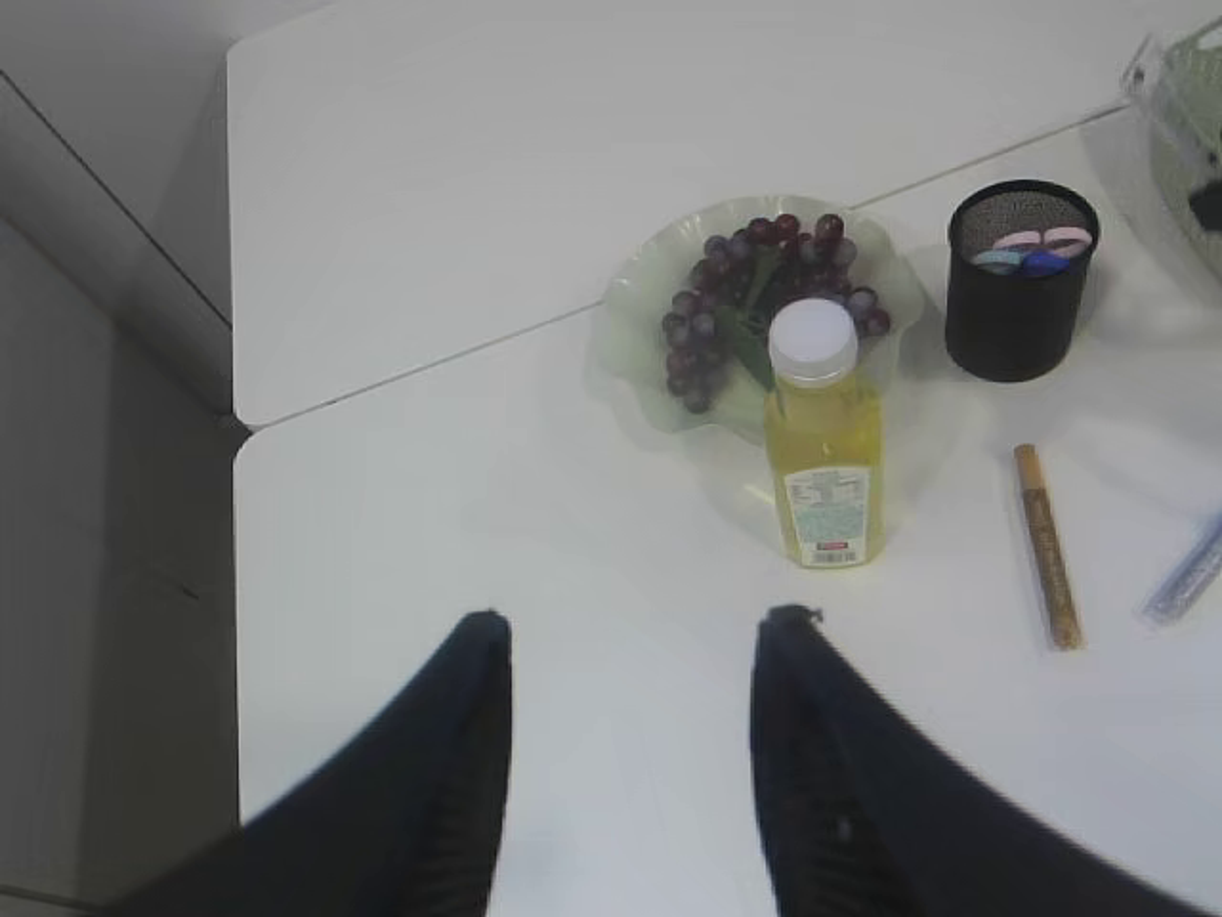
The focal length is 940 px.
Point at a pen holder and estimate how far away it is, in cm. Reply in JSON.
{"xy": [1007, 319], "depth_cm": 57.7}
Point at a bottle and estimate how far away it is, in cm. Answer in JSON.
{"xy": [825, 411], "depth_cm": 45.7}
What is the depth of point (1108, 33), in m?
0.780
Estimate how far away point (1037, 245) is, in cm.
54.0
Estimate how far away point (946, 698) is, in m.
0.527
